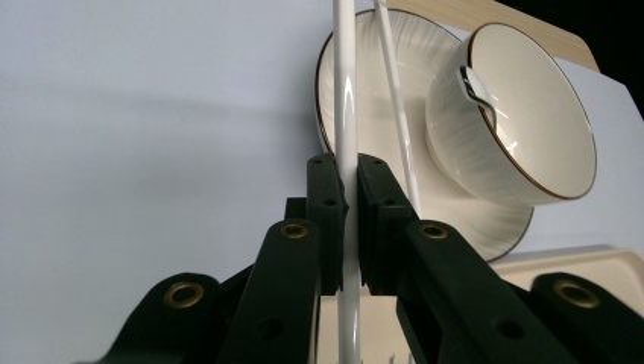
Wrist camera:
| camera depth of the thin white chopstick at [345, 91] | 0.10 meters. |
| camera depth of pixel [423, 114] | 0.25 meters. |
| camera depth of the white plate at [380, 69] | 0.24 meters. |
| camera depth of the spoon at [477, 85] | 0.15 meters. |
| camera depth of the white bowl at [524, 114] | 0.23 meters. |
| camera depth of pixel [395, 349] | 0.18 meters. |
